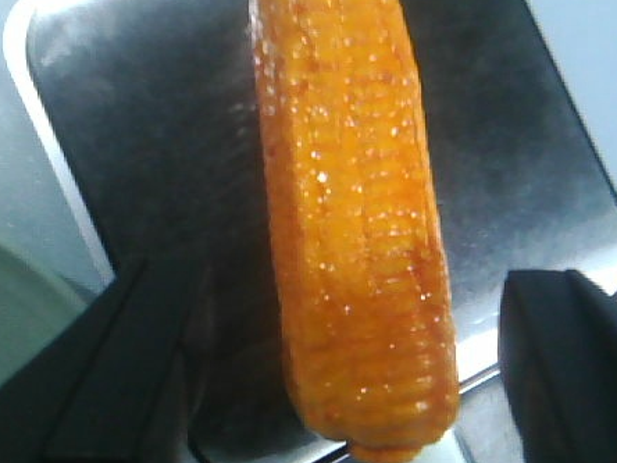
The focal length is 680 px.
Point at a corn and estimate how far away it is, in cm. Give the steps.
Pixel: (350, 167)
Edges: (264, 181), (428, 162)
Size in the image = √((428 − 264)² + (181 − 162)²) = 165 px
True size ≈ 3.8 cm
Distance = focal length × true size ÷ size in the image = 680 × 3.8 ÷ 165 = 15.7 cm
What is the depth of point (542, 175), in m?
0.20
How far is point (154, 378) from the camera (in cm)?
8.2
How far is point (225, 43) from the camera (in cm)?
18.6
